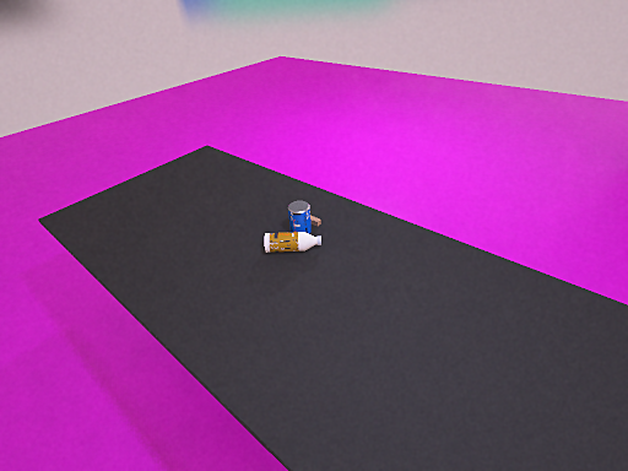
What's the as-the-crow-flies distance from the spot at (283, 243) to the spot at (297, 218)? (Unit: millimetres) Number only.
99
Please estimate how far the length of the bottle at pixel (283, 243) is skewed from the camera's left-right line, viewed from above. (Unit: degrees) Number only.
0
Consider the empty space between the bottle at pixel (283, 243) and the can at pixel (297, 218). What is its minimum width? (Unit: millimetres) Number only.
23
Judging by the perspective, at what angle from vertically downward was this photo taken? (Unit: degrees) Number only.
50
